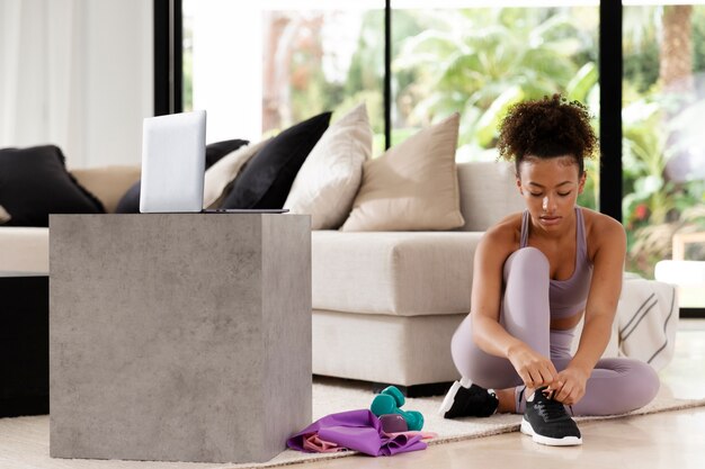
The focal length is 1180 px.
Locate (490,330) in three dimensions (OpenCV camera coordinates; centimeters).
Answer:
(33, 23, 285)

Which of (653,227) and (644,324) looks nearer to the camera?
(644,324)

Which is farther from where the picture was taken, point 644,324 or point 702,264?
point 702,264

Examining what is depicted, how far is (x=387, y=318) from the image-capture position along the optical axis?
142 inches

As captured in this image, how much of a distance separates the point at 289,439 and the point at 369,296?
0.97m

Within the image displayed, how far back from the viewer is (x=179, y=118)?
2572mm

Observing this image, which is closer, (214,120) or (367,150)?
(367,150)

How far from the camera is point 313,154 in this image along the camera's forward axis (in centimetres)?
450

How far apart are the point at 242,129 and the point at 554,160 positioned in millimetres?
4162

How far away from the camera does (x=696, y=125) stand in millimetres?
6285

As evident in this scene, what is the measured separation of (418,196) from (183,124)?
1.62 metres

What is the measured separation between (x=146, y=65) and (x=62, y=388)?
15.8ft

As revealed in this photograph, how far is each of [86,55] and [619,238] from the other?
5.05 meters

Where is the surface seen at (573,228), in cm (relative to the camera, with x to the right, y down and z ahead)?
(57, -1, 304)

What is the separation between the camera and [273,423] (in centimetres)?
255

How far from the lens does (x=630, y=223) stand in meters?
6.26

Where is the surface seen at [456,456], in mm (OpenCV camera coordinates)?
(232, 494, 2621)

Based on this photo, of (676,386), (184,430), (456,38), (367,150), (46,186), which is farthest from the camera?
(456,38)

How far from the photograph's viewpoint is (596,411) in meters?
3.11

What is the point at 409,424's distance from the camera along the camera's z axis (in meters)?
2.84

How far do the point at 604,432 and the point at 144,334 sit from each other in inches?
46.3

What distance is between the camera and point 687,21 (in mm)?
6305

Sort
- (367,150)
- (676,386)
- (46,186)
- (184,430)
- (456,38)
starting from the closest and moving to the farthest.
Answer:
1. (184,430)
2. (676,386)
3. (367,150)
4. (46,186)
5. (456,38)
